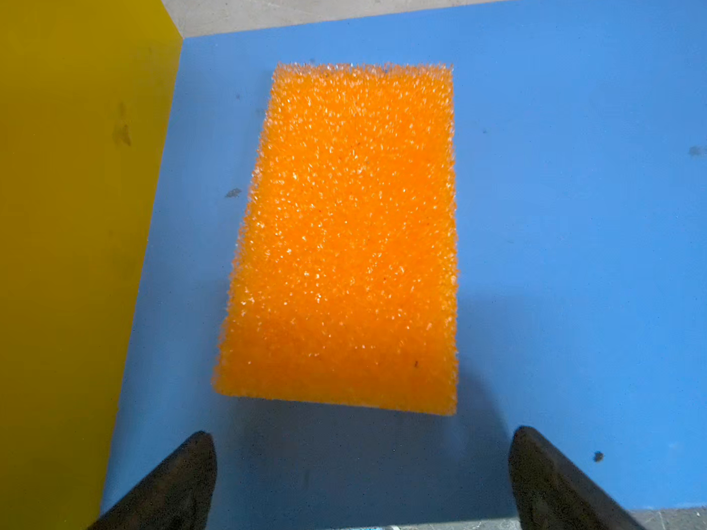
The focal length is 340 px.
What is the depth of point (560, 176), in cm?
13.1
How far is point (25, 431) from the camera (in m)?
0.083
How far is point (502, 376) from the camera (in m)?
0.108
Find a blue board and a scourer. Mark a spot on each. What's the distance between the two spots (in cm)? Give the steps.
Blue board: pixel (649, 141), depth ≈ 13.3 cm
Scourer: pixel (340, 325), depth ≈ 10.0 cm
Gap in the image plane ≈ 13.6 cm
Depth gap = 13.3 − 10.0 = 3.3 cm
Distance = √(gap in the image plane² + depth gap²) = √(13.6² + 3.3²) = 14.0 cm
